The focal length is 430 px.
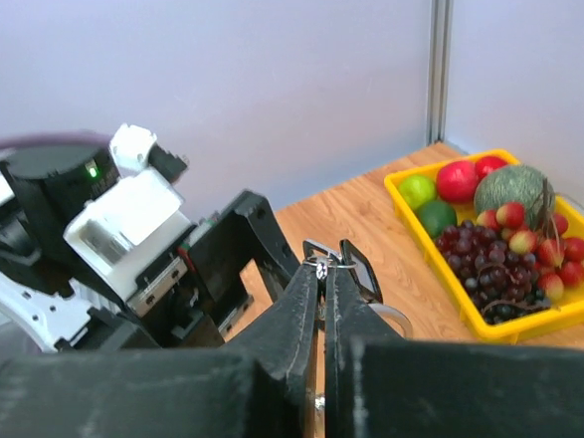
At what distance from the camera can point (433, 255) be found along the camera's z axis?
61.5cm

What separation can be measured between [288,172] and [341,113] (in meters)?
0.163

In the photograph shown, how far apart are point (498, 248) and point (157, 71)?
57.7 centimetres

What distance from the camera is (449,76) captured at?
35.41 inches

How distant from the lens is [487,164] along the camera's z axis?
74.1cm

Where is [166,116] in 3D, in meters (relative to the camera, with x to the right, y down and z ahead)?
(-0.209, -0.172, 0.735)

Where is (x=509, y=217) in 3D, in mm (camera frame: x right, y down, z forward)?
(309, -2, 583)

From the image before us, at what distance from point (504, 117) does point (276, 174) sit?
1.520 feet

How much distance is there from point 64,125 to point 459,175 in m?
0.639

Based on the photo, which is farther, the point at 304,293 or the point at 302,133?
the point at 302,133

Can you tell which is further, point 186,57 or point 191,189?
point 191,189

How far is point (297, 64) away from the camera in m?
0.782

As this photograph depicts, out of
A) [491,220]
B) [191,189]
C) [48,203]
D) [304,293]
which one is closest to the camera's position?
[304,293]

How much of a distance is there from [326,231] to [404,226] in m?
0.142

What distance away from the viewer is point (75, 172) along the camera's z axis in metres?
0.243

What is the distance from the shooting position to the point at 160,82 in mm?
703

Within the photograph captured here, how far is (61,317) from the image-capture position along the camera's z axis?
0.485 m

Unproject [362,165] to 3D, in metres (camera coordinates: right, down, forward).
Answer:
(0.162, -0.121, 0.964)

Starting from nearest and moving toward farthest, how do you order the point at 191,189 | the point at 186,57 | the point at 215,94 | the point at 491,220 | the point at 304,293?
the point at 304,293 → the point at 491,220 → the point at 186,57 → the point at 215,94 → the point at 191,189

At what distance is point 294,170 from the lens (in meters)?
0.894

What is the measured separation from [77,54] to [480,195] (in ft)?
2.120

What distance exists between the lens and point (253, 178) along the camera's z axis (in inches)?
33.90

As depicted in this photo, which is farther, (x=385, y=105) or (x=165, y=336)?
(x=385, y=105)
